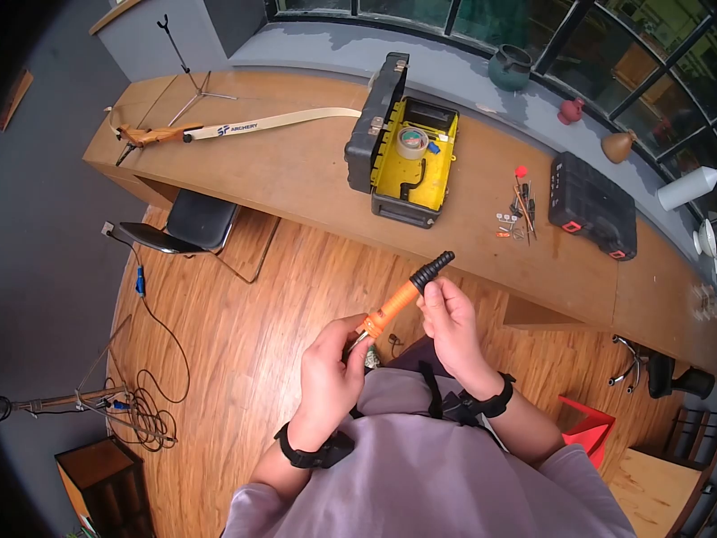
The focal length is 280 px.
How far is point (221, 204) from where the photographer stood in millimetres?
1147

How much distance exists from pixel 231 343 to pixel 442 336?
146.9 cm

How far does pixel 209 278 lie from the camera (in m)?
1.535

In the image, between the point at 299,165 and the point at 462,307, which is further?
the point at 299,165

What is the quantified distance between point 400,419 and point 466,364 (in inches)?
5.13

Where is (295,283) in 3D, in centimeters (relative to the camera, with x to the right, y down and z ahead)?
(-35.4, 7.8, 152.0)

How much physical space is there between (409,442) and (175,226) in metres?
1.337

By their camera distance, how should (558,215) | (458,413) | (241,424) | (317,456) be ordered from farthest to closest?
1. (241,424)
2. (558,215)
3. (458,413)
4. (317,456)

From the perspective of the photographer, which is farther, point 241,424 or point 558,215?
point 241,424

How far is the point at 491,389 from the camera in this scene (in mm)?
299

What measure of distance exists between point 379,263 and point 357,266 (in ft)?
0.395

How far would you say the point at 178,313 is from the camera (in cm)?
148.5

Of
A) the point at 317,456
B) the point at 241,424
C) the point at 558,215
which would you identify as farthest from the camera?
the point at 241,424

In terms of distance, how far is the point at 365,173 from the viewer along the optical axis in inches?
20.39

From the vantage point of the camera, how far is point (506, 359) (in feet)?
4.747

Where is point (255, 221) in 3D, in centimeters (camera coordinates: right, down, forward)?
(-63.0, -28.7, 158.2)

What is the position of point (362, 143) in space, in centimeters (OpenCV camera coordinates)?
(0.3, -23.1, 47.0)

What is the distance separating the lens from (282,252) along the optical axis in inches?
61.14

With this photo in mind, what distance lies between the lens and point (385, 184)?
2.523 feet

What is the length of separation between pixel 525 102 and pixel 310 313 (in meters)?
1.428

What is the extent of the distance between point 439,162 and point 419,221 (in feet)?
0.758

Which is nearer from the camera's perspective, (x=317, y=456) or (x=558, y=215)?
(x=317, y=456)

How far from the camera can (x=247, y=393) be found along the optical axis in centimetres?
140.0
